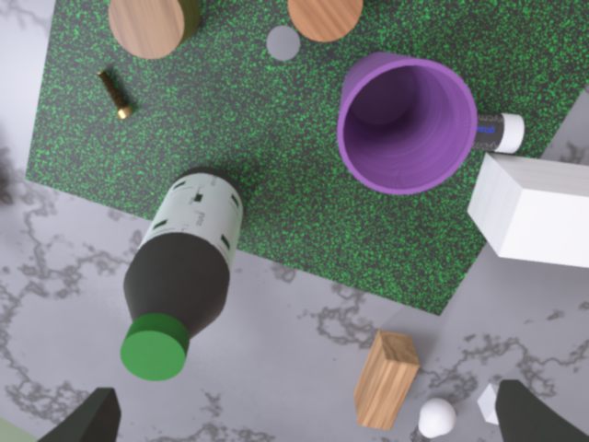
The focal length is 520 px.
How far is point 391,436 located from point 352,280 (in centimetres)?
18.9

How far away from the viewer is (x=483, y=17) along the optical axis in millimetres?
339

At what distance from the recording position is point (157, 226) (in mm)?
305

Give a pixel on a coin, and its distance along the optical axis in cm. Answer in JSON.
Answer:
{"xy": [282, 42], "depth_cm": 34.3}

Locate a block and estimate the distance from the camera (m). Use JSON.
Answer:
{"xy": [533, 209], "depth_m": 0.325}

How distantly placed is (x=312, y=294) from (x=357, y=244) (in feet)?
0.20

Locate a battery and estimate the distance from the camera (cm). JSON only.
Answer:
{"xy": [498, 132], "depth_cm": 34.7}

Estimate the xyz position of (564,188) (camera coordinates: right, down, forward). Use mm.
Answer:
(172, -21, 331)

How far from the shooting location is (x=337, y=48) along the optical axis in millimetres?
347

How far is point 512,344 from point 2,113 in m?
0.45

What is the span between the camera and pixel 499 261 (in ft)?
1.39

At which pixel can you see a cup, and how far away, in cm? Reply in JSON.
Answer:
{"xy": [404, 122], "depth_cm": 35.3}

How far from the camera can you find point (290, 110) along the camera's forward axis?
36.5cm

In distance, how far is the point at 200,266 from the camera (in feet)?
0.90

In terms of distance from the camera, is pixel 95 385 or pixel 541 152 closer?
pixel 541 152

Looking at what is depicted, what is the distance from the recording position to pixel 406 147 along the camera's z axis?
1.078 feet

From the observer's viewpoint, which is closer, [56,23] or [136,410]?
[56,23]

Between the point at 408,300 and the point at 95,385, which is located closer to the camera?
the point at 408,300

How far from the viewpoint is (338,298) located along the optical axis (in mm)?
439

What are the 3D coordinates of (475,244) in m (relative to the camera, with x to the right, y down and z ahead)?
(0.144, 0.019, 0.414)

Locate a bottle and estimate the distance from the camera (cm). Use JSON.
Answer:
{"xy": [181, 272], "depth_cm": 26.7}

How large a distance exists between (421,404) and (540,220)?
0.24m

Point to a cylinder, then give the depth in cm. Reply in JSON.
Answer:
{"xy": [153, 25], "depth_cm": 28.6}
